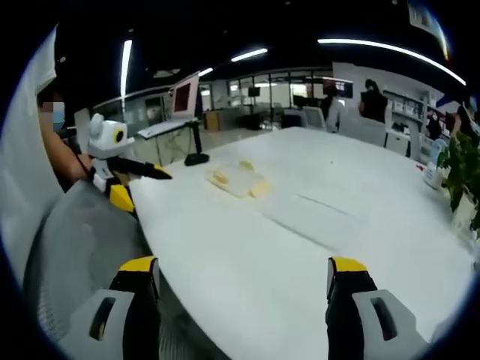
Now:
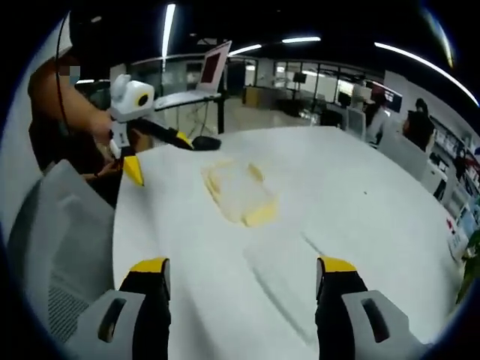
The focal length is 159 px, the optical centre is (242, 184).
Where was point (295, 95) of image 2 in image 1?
[253, 109]
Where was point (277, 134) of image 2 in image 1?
[249, 142]
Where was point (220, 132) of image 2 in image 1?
[199, 152]
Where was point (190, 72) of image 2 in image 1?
[149, 107]
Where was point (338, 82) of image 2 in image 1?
[291, 86]
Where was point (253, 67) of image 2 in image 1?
[208, 92]
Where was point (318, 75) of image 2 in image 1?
[270, 85]
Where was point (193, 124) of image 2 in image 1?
[172, 152]
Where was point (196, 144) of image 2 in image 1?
[189, 160]
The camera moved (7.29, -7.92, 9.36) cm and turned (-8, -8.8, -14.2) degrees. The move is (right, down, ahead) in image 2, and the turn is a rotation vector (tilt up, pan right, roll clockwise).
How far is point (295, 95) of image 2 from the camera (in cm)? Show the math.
Match in image 1: (253, 109)
Lens distortion: too large to triangulate
Estimated depth ≈ 437.2 cm
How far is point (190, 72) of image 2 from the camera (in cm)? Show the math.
Match in image 1: (149, 107)
Lens distortion: too large to triangulate
Estimated depth ≈ 414.6 cm
